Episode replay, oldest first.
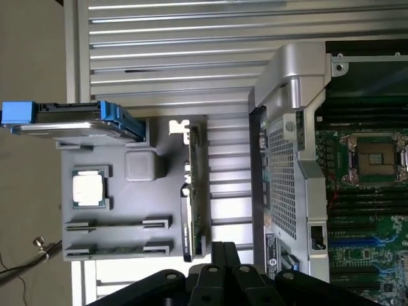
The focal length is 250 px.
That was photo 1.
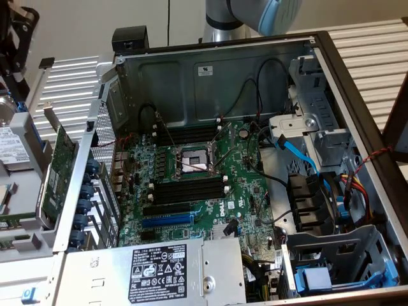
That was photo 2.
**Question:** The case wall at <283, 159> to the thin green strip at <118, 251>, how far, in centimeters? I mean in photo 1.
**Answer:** Straight line: 26.1 cm.

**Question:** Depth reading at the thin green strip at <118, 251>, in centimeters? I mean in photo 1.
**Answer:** Roughly 35.7 cm from the viewpoint.

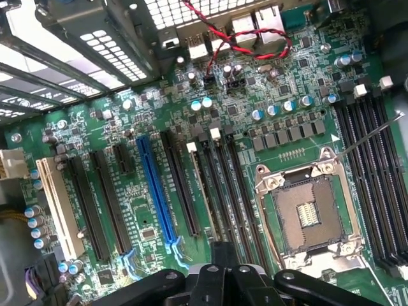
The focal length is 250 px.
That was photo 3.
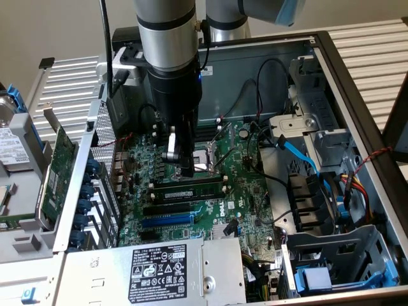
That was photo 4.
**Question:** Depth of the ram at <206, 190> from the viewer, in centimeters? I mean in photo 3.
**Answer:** It's roughly 21.1 cm from the lens.

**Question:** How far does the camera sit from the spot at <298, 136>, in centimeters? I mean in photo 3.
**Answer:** Roughly 20.2 cm.

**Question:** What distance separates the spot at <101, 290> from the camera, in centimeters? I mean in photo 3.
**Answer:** The depth is 21.8 cm.

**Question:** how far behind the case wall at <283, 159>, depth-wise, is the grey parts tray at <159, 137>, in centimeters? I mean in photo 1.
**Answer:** 10.9 cm, approximately.

